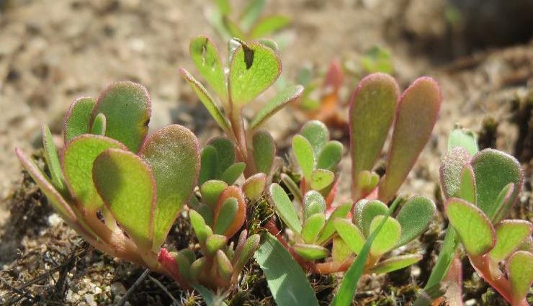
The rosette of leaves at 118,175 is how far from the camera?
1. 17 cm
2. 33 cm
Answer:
1
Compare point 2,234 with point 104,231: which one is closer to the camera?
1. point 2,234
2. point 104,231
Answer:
2
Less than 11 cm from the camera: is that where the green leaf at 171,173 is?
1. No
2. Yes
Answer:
1
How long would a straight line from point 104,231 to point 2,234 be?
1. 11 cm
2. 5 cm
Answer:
2
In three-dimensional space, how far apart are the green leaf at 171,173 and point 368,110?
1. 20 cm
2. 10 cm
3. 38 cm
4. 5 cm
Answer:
4
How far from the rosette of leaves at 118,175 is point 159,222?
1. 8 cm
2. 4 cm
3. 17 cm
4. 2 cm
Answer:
4
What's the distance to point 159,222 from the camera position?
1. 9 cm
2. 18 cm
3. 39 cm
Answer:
2
